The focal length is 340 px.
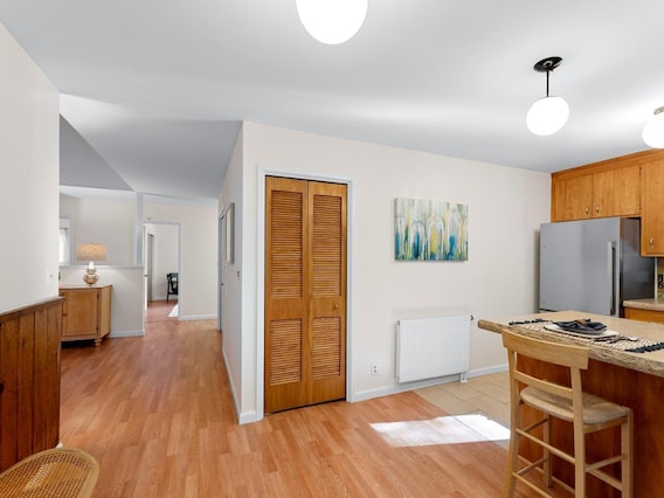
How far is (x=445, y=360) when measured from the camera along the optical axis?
11.3 feet

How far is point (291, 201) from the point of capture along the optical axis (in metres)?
2.93

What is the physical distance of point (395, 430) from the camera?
8.52 feet

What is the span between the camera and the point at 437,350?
341cm

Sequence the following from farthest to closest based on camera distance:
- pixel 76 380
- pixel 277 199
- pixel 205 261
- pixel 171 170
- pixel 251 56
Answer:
pixel 205 261, pixel 171 170, pixel 76 380, pixel 277 199, pixel 251 56

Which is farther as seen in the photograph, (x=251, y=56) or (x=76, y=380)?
(x=76, y=380)

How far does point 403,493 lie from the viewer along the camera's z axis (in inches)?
74.9

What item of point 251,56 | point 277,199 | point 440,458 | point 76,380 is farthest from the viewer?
point 76,380

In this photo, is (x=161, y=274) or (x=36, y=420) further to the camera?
(x=161, y=274)

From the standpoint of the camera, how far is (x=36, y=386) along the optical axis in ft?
6.50

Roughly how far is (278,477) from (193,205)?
6076 mm

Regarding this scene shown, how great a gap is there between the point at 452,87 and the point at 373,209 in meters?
1.34

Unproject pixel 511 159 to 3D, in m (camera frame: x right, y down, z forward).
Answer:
(1.97, -0.98, 3.68)

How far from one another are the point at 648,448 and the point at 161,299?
34.2 ft

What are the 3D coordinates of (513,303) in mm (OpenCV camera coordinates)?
(2168, 647, 4002)

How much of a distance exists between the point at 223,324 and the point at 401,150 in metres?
3.29

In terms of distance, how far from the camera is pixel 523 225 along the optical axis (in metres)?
4.04

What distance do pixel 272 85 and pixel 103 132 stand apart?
6.27ft

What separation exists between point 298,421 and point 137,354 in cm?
291

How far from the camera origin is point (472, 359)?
373 cm

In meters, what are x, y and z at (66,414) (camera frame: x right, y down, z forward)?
(-2.15, 1.34, 2.82)

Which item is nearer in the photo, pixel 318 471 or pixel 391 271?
pixel 318 471

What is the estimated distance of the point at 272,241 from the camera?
9.39ft
